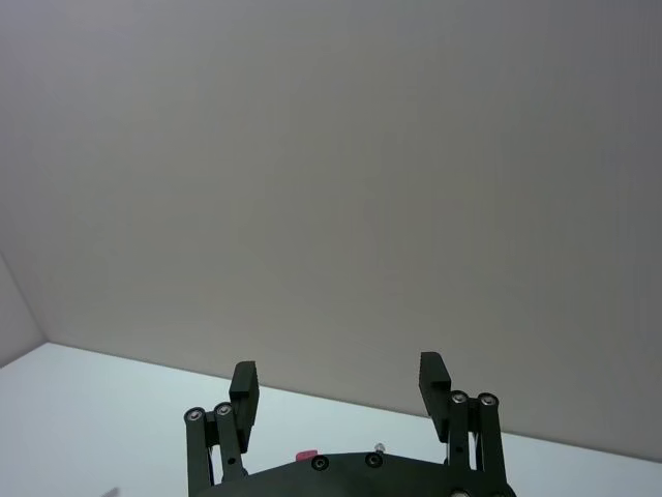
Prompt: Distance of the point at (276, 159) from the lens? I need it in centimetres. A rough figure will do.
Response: approximately 37cm

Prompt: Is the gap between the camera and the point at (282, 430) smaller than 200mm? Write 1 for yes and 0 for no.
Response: 0

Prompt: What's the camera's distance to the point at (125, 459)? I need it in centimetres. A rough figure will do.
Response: approximately 45cm

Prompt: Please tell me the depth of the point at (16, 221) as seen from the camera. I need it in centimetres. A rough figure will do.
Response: approximately 65cm

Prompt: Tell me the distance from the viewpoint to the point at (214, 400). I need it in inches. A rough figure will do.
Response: approximately 20in

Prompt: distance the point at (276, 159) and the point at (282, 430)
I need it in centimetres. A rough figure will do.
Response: approximately 28cm

